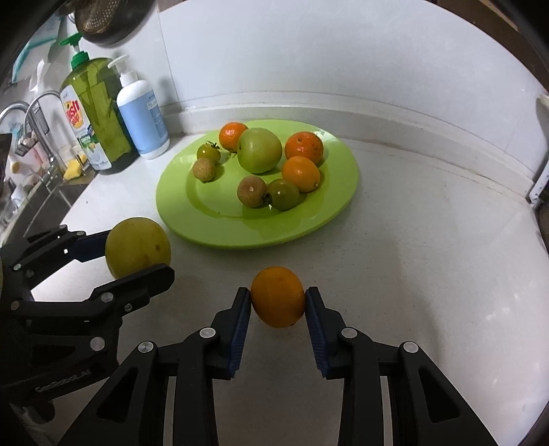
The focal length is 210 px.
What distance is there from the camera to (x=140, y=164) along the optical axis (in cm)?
29.0

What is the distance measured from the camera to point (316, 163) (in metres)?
0.215

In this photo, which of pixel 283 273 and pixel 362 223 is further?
pixel 362 223

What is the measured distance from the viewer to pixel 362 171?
9.07 inches

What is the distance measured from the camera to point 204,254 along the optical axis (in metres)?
0.177

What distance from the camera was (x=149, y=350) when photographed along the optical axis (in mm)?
62

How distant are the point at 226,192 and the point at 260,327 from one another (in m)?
0.140

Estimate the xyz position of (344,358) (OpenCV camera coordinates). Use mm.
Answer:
(25, 46, 68)

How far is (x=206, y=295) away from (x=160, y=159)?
0.255m

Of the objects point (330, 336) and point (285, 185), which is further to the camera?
point (285, 185)

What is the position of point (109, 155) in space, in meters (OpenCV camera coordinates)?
(-0.283, -0.136, 0.254)

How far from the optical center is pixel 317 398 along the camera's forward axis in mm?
105

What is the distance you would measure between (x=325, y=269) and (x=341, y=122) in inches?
8.67

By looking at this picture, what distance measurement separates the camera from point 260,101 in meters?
0.273

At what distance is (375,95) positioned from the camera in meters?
0.224

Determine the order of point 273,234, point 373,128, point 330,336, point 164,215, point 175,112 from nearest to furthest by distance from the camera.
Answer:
1. point 330,336
2. point 273,234
3. point 164,215
4. point 373,128
5. point 175,112

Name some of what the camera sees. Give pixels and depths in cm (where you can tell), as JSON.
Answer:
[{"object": "green apple", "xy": [259, 150], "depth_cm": 19.6}, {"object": "tap", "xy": [52, 160]}, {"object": "plate", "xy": [343, 192], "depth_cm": 18.3}]

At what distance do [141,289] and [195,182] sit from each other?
0.164m
